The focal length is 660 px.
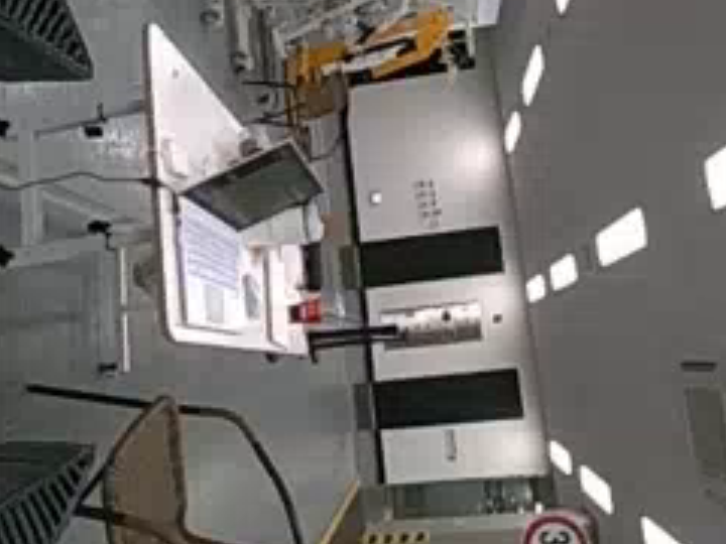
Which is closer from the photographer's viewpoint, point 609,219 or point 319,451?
point 609,219

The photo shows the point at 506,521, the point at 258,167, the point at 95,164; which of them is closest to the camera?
the point at 258,167

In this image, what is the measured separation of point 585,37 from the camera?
5.484 m

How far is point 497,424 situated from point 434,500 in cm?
143.6

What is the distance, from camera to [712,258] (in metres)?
3.741

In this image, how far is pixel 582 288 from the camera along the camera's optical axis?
667.8 cm

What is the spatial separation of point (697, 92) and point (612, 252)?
206.1 cm

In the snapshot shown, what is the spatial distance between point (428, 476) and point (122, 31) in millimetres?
7994

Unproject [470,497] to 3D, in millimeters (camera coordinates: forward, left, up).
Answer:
(9432, -1501, -3187)

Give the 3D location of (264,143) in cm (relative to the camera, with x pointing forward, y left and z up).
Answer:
(174.7, 26.6, 34.5)

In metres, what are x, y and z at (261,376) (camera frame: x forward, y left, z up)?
(4.476, 0.697, -0.712)

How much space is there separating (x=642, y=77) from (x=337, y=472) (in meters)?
4.796

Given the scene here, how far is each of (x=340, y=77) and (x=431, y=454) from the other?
241.81 inches

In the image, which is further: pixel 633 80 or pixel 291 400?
pixel 291 400

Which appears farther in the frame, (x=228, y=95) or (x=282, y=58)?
(x=282, y=58)

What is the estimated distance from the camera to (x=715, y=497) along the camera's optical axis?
13.234ft

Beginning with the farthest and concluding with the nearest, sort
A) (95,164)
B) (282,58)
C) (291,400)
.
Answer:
(282,58)
(291,400)
(95,164)

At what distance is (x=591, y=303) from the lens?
252.65 inches

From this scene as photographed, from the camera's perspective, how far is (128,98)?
2.683 metres

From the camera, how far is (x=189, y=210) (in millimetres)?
1215

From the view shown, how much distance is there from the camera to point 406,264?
880.6cm

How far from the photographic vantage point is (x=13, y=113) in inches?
74.88

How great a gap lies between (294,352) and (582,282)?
5202mm
